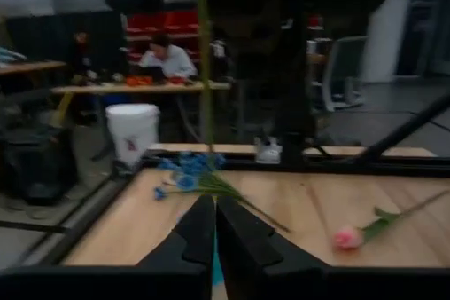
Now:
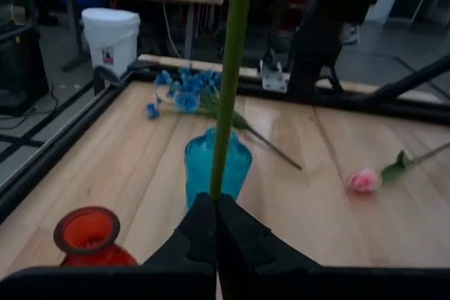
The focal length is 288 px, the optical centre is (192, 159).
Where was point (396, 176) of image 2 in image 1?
[381, 230]
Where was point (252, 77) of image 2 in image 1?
[248, 153]
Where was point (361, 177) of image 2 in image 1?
[341, 234]
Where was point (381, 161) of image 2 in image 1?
[367, 218]
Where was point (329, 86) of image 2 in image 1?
[318, 153]
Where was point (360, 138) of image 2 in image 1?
[349, 198]
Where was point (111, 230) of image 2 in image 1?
moved
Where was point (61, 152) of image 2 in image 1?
[80, 235]
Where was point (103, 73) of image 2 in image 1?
[117, 164]
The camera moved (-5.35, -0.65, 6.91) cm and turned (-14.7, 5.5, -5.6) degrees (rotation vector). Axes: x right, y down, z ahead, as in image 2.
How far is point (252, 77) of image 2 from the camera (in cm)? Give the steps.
Same point in image 1: (248, 153)
Lens distortion: small
Without the rotation = (248, 153) rotated by (14.7, -5.5, 5.6) degrees = (225, 82)
Disparity in x = 225 − 252 = -27 px
Pixels from centre = 225 − 192 = 33 px
Depth = (focal length × move right − pixels from centre × move ahead) ÷ disparity = (288 × (-5.35) − 33 × 6.91) ÷ (-27) = (-1540.8 − 228.03) ÷ (-27) = -1768.83 ÷ (-27) = 65.5 cm
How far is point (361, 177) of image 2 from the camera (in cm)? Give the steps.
Same point in image 1: (341, 234)
Lens distortion: small
Without the rotation = (341, 234) rotated by (14.7, -5.5, 5.6) degrees = (299, 169)
Disparity in x = 299 − 361 = -62 px
Pixels from centre = 299 − 192 = 107 px
Depth = (focal length × move right − pixels from centre × move ahead) ÷ disparity = (288 × (-5.35) − 107 × 6.91) ÷ (-62) = (-1540.8 − 739.37) ÷ (-62) = -2280.17 ÷ (-62) = 36.8 cm
